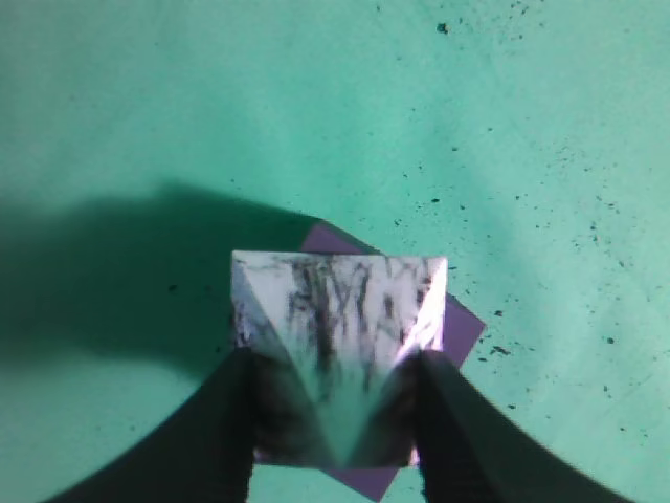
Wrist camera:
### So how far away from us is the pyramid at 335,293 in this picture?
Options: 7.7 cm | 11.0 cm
11.0 cm

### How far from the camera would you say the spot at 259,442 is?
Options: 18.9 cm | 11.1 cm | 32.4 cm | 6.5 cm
11.1 cm

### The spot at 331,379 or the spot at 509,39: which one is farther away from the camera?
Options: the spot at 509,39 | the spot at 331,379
the spot at 509,39

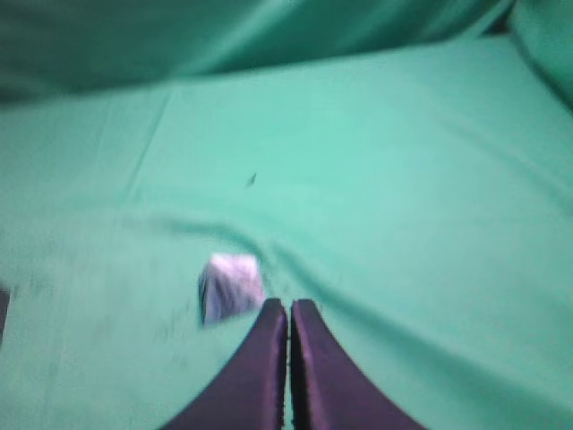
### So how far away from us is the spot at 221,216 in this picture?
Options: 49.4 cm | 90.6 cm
49.4 cm

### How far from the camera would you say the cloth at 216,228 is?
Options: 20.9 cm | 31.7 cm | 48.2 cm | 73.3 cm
48.2 cm

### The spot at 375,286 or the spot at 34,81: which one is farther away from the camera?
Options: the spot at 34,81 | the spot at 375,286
the spot at 34,81

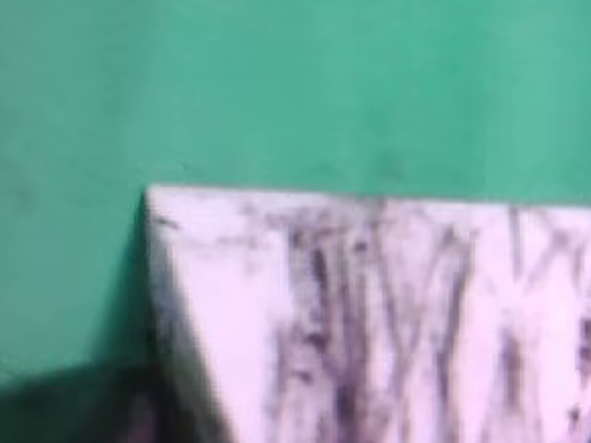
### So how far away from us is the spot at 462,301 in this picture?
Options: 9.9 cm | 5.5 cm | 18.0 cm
9.9 cm

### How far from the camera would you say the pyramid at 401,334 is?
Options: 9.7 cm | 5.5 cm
9.7 cm

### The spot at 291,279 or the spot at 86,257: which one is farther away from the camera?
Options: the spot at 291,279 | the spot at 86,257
the spot at 86,257

